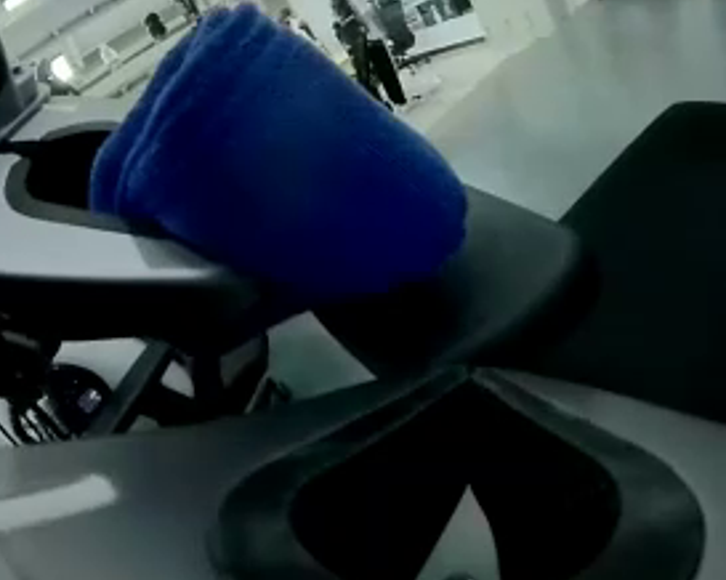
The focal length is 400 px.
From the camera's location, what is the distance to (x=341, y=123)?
0.097m

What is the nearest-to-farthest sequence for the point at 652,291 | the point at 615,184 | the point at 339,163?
the point at 339,163 < the point at 652,291 < the point at 615,184

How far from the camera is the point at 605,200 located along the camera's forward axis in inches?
18.02

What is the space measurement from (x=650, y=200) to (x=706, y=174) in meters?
0.082

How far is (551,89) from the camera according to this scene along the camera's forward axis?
1.991 metres

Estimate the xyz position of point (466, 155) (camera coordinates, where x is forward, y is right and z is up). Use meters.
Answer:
(2.033, 0.546, 0.715)

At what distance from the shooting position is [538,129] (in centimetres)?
177.4

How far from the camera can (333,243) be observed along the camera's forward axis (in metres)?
0.107

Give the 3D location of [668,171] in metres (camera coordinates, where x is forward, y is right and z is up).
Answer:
(0.407, 0.394, 0.136)

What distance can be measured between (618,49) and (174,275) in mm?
2726

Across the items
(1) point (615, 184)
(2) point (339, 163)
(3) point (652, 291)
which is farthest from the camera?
(1) point (615, 184)

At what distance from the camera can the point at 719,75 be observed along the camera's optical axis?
111.7 centimetres

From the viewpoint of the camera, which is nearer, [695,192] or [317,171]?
[317,171]

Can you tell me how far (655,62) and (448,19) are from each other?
396.7 cm

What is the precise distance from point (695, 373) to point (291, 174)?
0.359 metres

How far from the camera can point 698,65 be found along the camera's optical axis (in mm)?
1249

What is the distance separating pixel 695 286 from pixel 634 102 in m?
1.642

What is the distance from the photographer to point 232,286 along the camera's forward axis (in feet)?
0.383

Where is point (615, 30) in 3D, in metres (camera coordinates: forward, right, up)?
(1.991, 1.700, 1.739)

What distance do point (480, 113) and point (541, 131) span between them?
28.51 inches

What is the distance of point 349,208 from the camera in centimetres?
10.3

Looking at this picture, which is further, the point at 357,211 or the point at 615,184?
the point at 615,184
